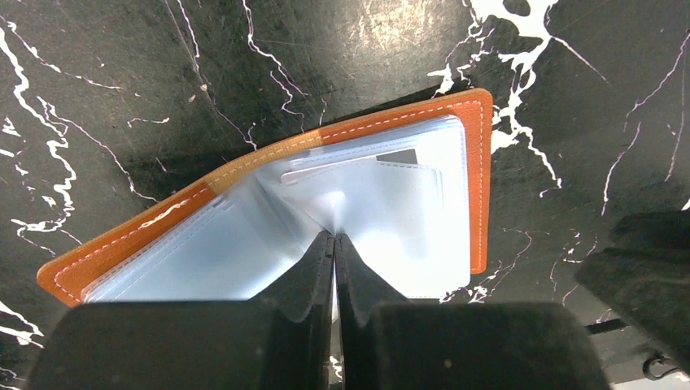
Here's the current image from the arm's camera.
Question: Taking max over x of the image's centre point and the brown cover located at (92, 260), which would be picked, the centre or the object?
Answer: The centre.

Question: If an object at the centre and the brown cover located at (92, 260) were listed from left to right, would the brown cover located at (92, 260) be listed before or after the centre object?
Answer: Before.

